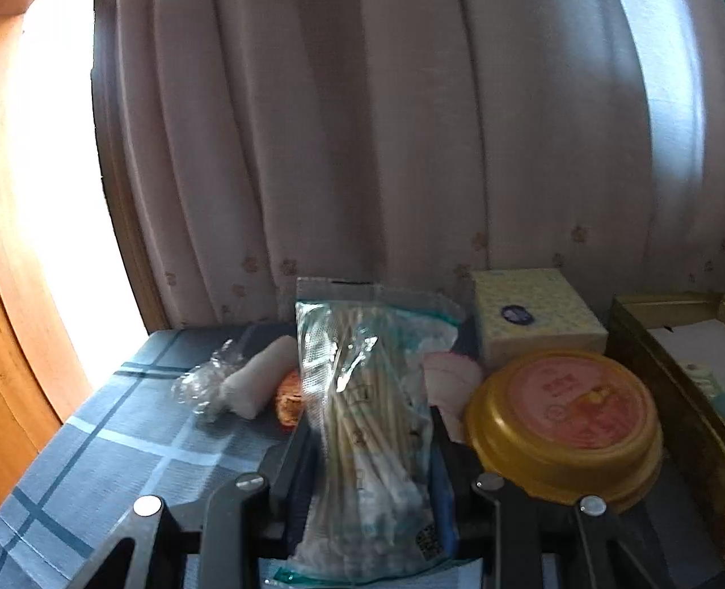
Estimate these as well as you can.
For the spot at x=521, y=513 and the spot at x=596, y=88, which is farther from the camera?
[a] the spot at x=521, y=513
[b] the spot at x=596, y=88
[b]
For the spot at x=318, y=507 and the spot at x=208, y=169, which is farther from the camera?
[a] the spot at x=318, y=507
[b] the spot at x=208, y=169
[b]
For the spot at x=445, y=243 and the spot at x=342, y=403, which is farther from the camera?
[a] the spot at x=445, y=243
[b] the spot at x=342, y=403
[a]
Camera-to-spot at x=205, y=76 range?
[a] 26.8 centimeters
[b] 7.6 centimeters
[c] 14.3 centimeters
[a]
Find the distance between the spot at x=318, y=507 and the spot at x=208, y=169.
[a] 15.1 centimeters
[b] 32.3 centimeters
[b]
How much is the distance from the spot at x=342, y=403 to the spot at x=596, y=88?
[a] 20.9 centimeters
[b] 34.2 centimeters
[b]
